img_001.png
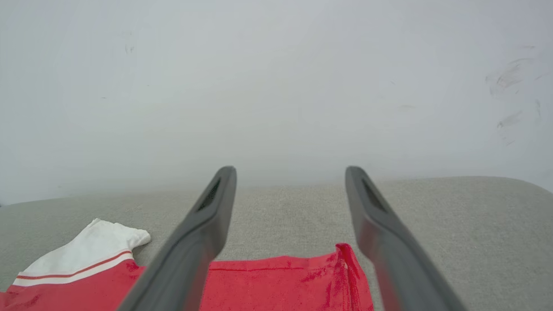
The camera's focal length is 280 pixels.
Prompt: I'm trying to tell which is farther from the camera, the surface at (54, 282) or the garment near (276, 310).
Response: surface at (54, 282)

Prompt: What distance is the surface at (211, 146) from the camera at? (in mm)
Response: 660

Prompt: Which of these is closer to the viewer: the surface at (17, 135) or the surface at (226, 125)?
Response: surface at (226, 125)

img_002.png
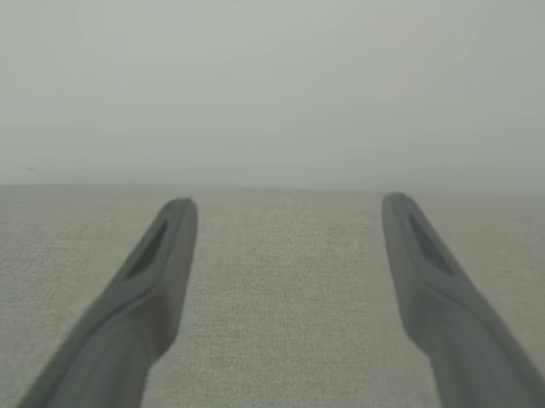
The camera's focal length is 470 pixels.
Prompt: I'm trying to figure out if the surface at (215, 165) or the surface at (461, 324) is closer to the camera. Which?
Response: surface at (461, 324)

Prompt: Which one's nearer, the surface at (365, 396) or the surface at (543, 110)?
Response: surface at (365, 396)

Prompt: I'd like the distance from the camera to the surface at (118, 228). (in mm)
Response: 401

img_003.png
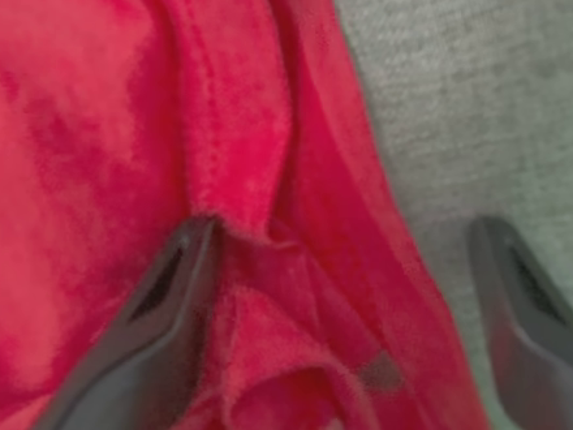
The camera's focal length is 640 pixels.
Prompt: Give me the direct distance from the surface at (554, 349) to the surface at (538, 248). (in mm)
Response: 21

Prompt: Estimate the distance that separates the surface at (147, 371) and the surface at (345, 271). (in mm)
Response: 35

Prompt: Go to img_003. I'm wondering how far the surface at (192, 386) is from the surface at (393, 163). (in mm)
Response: 43

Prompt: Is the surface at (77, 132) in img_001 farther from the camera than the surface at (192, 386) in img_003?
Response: yes

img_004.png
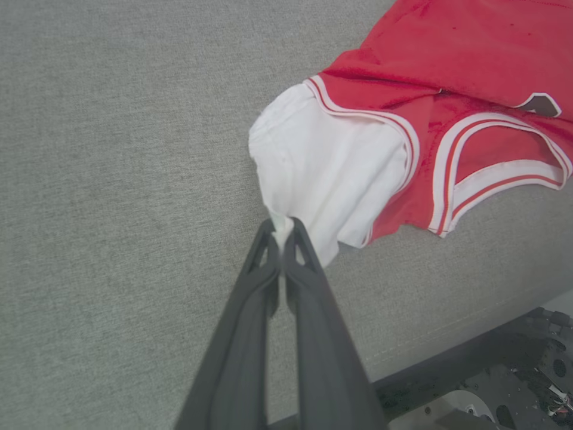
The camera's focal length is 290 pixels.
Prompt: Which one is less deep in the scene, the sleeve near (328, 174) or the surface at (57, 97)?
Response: sleeve near (328, 174)

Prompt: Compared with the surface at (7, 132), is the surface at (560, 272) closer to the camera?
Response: no

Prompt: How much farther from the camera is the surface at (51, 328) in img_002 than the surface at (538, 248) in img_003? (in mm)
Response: 208

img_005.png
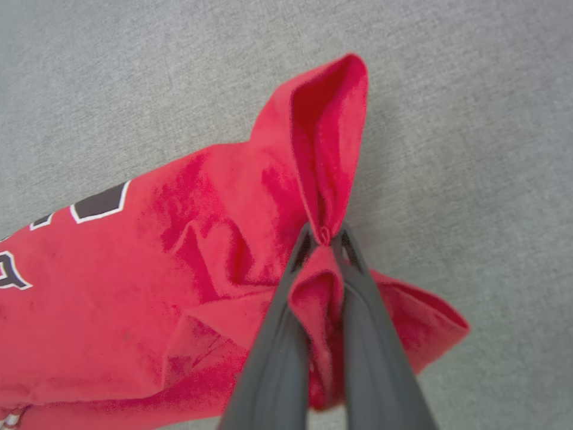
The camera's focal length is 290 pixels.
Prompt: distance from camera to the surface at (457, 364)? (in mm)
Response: 121

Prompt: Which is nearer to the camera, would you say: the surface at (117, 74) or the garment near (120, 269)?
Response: garment near (120, 269)

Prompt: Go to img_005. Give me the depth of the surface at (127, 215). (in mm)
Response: 159

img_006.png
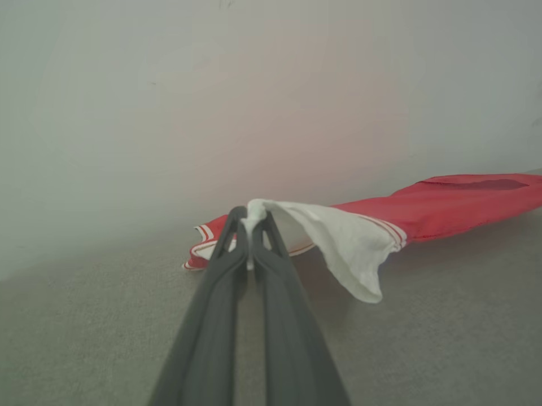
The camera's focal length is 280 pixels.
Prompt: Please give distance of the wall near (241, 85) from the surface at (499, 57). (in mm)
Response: 484

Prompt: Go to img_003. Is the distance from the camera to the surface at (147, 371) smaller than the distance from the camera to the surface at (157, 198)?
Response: yes

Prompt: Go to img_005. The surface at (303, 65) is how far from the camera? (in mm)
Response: 151

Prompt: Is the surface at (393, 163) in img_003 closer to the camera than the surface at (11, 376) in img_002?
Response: yes

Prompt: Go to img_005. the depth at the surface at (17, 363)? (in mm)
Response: 191

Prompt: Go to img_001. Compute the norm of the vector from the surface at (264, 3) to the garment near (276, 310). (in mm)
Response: 487

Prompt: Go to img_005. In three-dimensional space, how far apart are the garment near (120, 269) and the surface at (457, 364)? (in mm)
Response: 170

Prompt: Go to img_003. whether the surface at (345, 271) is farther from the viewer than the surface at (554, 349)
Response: yes

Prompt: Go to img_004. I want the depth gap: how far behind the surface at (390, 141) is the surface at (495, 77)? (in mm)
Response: 66

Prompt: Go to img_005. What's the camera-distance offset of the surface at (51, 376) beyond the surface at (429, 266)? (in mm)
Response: 56

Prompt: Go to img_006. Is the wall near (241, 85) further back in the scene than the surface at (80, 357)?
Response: yes

